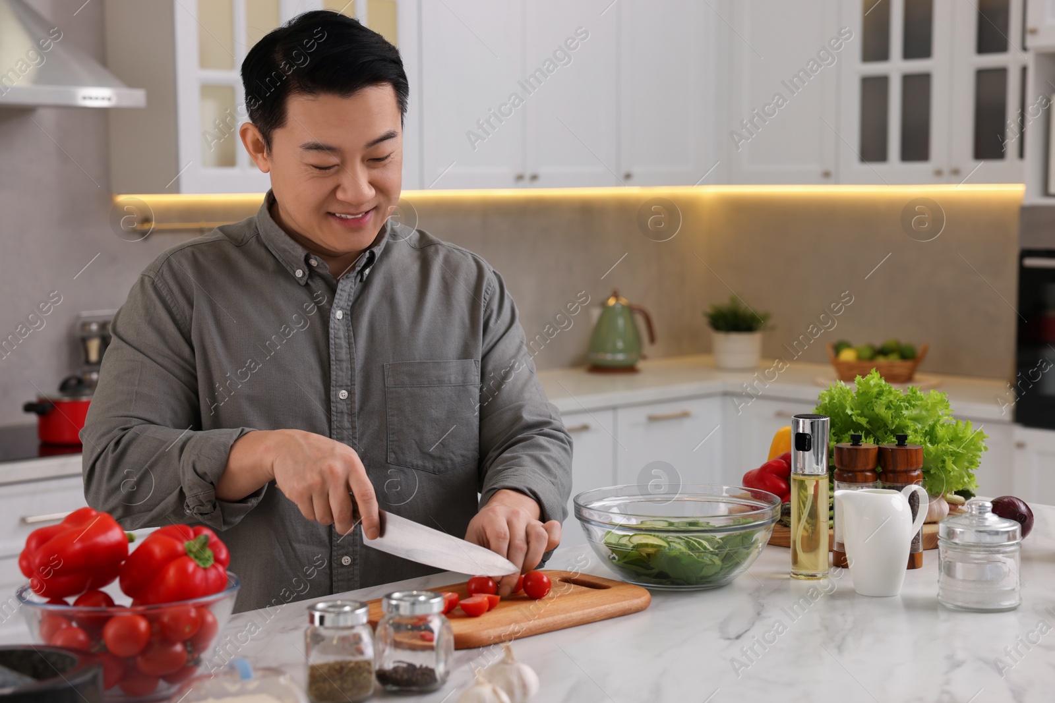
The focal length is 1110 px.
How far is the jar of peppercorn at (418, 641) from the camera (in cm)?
105.4
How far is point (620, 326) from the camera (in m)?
3.91
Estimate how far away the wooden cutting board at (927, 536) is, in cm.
164.5
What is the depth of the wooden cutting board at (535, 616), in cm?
127.4
